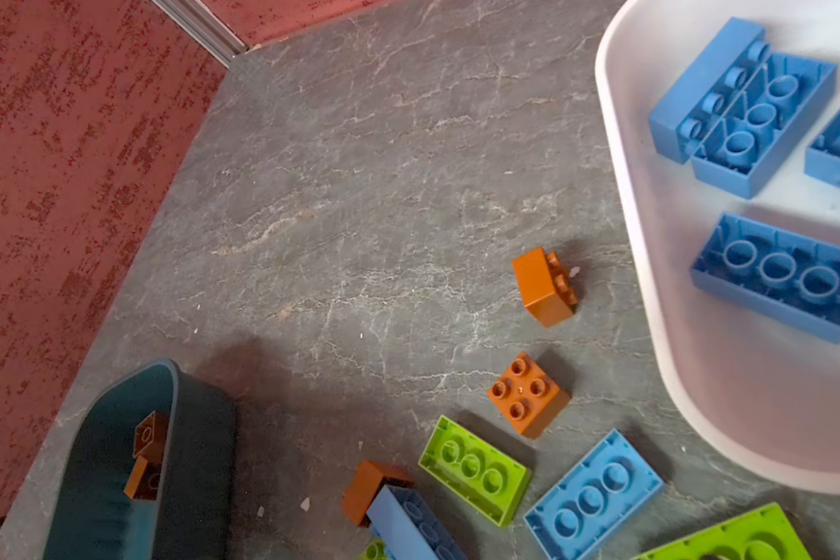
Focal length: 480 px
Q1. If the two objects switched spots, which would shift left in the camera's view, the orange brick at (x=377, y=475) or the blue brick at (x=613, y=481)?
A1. the blue brick

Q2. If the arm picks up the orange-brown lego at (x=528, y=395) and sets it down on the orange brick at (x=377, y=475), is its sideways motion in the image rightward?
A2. no

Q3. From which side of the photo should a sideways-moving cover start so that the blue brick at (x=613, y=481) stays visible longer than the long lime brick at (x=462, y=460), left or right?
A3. left

